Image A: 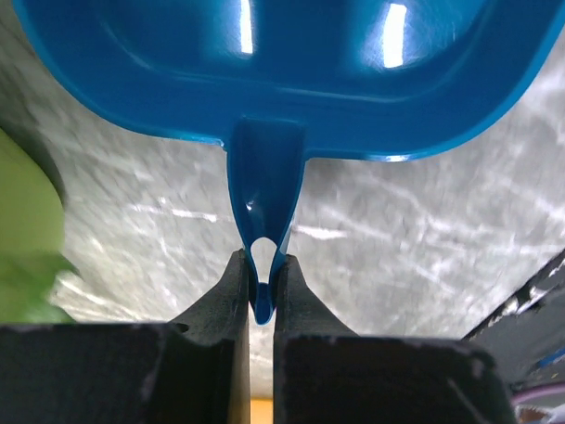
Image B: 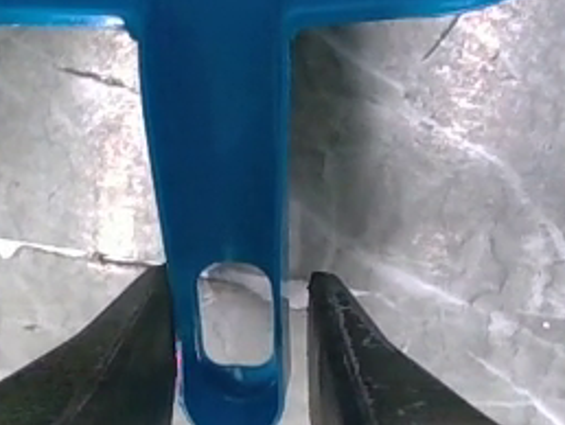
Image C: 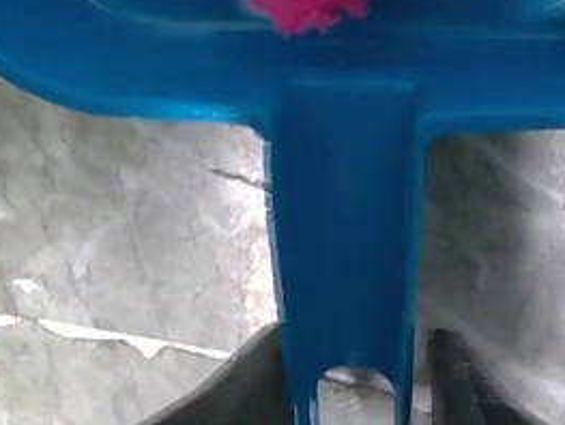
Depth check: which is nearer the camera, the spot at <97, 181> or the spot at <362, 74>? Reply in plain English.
Of the spot at <97, 181> and the spot at <362, 74>, nearest the camera position is the spot at <362, 74>.

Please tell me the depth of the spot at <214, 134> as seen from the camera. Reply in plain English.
Along the camera's viewing axis, the spot at <214, 134> is 5.6 in out.

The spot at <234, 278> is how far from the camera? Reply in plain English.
From the viewpoint of this photo, the spot at <234, 278> is 6.0 in away.

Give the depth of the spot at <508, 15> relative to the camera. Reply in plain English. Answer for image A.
The spot at <508, 15> has a depth from the camera of 3.4 in.

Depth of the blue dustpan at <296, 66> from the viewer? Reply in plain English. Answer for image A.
The blue dustpan at <296, 66> has a depth from the camera of 4.3 in.

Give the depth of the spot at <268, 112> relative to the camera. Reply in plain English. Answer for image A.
The spot at <268, 112> lies at roughly 3.9 in from the camera.

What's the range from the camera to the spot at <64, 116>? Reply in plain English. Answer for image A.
The spot at <64, 116> is at a depth of 5.7 in.

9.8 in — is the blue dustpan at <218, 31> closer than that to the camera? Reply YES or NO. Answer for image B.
YES

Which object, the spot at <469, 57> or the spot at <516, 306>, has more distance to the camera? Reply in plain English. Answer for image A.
Checking the spot at <469, 57> against the spot at <516, 306>, the farther from the camera turns out to be the spot at <516, 306>.

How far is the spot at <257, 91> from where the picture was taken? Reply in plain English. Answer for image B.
In camera coordinates, the spot at <257, 91> has a depth of 4.5 in.

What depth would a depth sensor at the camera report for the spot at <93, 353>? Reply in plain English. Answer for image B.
From the lens, the spot at <93, 353> is about 4.1 in away.

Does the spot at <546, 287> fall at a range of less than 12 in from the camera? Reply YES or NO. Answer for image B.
YES

